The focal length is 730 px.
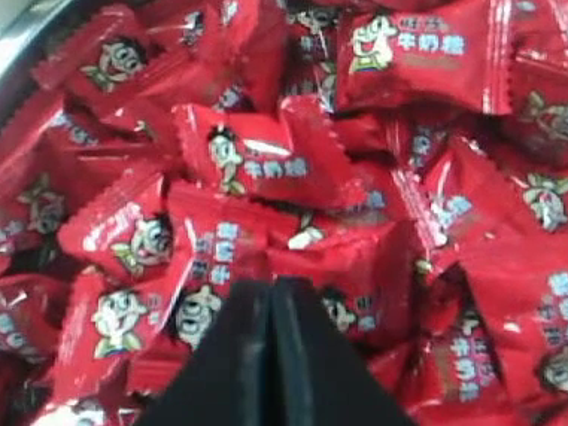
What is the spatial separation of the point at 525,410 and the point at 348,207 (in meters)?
0.056

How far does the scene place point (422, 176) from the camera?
0.170 metres

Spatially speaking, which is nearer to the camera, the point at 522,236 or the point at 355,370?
the point at 355,370

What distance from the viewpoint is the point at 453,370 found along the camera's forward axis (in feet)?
0.536

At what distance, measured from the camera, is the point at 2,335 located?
17.6cm

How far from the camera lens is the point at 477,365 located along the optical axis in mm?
163

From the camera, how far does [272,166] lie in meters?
0.156

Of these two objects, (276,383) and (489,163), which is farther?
(489,163)

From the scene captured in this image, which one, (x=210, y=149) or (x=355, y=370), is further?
(x=210, y=149)

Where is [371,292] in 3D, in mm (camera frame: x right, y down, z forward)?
(18, 16, 154)

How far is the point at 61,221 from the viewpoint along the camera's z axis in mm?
185

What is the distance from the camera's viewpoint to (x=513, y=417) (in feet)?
0.532

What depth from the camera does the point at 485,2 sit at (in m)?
0.162

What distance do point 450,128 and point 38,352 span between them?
0.111 m

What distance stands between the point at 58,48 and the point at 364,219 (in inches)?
3.44

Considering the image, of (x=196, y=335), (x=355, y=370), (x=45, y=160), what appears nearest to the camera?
(x=355, y=370)

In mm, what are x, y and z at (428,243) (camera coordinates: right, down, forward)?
(32, 7, 164)

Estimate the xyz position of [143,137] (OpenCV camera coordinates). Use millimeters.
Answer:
(-35, -19, 182)

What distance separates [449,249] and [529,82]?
4.0 centimetres

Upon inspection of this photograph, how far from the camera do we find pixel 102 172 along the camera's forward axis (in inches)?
7.03

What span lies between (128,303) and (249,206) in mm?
34

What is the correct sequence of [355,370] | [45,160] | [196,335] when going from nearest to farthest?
[355,370]
[196,335]
[45,160]
